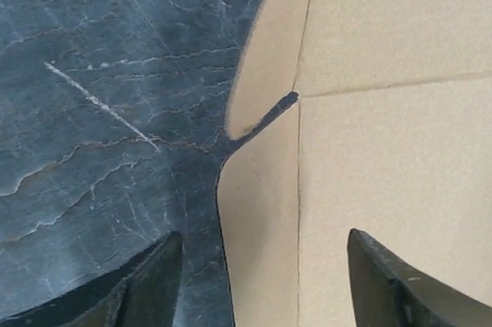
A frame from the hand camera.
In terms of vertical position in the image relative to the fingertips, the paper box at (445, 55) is further up.
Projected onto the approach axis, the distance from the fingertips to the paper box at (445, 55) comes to 7.8 cm.
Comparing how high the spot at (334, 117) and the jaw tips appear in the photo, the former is higher.
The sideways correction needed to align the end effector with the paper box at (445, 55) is 7.8 cm right.
